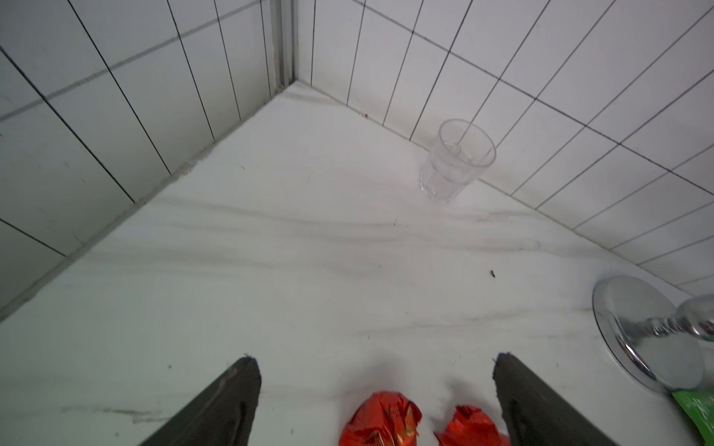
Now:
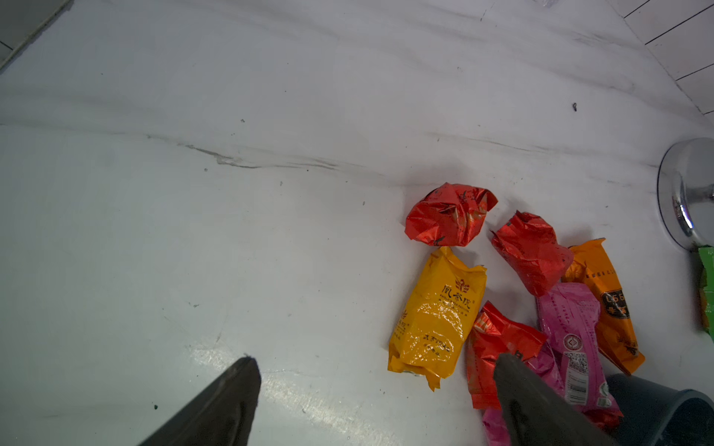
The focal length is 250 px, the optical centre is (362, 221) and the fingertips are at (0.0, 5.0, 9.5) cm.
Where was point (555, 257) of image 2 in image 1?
out of view
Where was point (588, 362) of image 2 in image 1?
out of view
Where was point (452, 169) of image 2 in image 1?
[385, 365]
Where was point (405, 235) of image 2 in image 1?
out of view
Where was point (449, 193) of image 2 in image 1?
[374, 411]
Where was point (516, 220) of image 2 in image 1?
[459, 416]
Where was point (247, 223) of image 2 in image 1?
out of view
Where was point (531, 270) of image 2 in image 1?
out of view
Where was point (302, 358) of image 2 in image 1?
out of view
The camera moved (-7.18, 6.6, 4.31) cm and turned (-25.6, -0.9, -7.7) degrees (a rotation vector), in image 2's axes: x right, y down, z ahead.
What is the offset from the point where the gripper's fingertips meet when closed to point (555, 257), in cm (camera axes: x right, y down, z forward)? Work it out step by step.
Match in image 1: out of view, so can't triangulate
Depth by eye ≈ 22.8 cm
Right of the camera ≈ 17.5 cm
Down from the camera ≈ 3.1 cm
From the fingertips = (right, down, depth) - fingertips = (17.5, 3.1, 22.8) - (0.0, 5.0, 9.5) = (17.5, -1.9, 13.3) cm
Between the fingers? no
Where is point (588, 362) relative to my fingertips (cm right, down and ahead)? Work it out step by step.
Match in image 1: out of view, so can't triangulate
Depth by eye ≈ 22.3 cm
Right of the camera ≈ 20.2 cm
Down from the camera ≈ 11.8 cm
From the fingertips = (right, down, depth) - fingertips = (20.2, 11.8, 22.3) - (0.0, 5.0, 9.5) = (20.2, 6.8, 12.8) cm
Between the fingers? no
